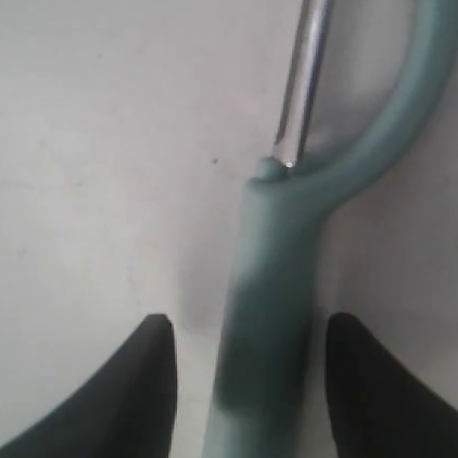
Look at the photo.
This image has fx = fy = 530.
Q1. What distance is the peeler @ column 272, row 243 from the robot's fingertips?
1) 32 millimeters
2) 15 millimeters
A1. 1)

